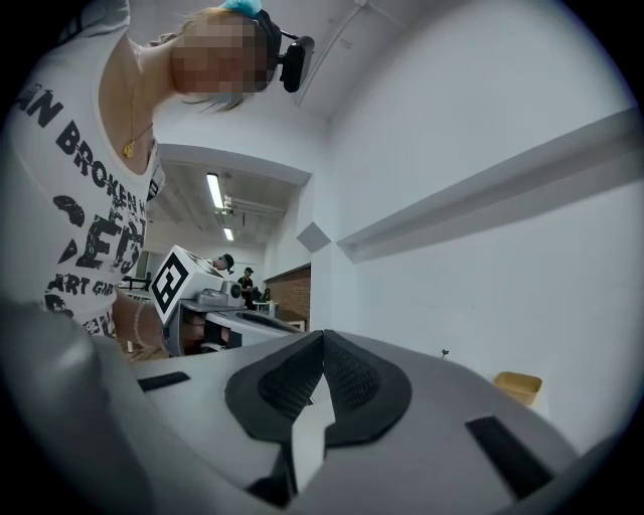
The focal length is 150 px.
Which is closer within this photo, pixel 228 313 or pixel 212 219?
pixel 228 313

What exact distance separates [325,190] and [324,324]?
44.91 inches

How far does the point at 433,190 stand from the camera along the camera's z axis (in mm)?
534

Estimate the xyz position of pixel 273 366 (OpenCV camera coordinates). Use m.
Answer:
(-0.024, 0.053, 0.061)

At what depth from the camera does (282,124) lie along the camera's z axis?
1352 mm

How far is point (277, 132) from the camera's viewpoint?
4.283 feet

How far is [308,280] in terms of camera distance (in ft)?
7.204

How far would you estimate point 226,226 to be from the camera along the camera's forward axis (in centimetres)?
474.1

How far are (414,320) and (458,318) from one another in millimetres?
233

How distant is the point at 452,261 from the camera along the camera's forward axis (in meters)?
0.566

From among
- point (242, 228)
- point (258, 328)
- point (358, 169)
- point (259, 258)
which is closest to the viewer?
point (258, 328)

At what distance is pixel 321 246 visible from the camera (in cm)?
136.9

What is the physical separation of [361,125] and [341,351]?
1520 millimetres

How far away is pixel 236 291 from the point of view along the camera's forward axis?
19.0 cm

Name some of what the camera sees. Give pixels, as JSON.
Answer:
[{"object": "yellow tray", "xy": [518, 387]}]

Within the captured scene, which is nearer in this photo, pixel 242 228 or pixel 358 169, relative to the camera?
pixel 358 169

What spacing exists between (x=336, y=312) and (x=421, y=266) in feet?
2.191

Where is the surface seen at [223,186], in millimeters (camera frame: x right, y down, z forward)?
(-2226, -1547, 2847)
